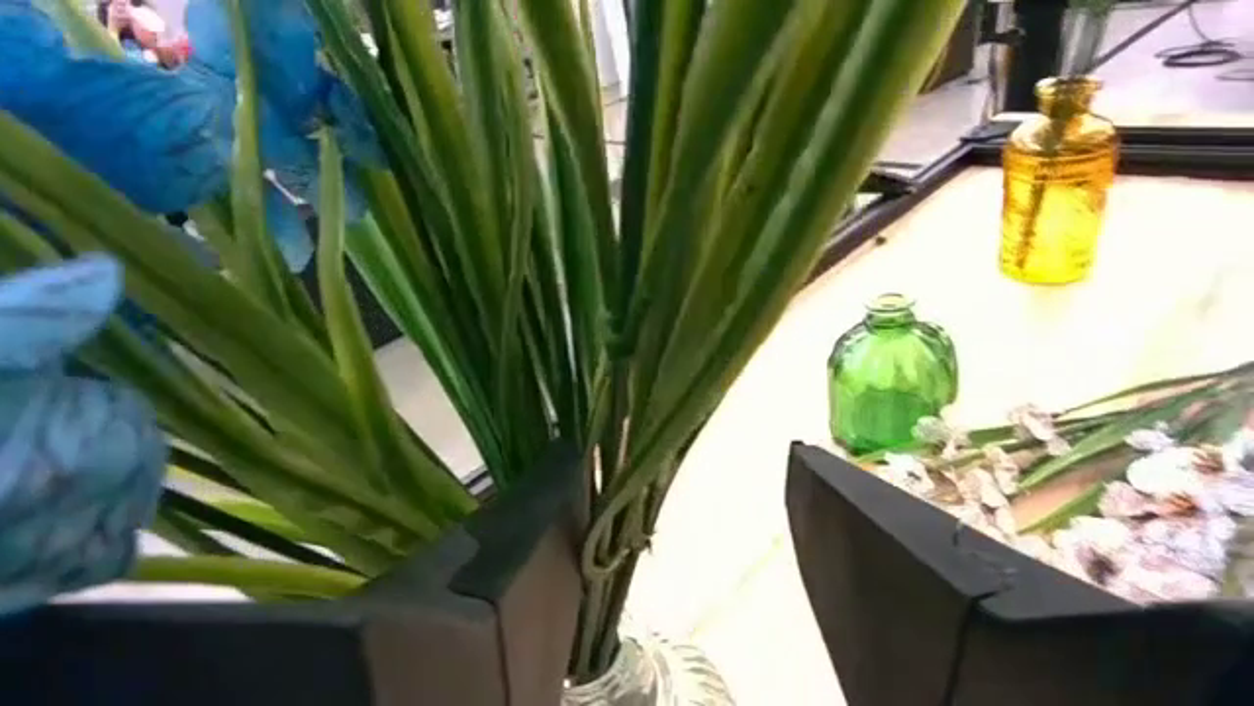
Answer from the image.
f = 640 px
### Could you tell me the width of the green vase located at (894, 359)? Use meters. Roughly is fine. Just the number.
0.06

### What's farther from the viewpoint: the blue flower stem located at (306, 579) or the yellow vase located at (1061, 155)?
yellow vase

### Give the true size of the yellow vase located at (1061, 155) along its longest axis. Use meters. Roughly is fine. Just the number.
0.13

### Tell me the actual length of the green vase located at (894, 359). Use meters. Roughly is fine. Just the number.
0.08

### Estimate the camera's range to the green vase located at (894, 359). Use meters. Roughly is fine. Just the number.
0.31

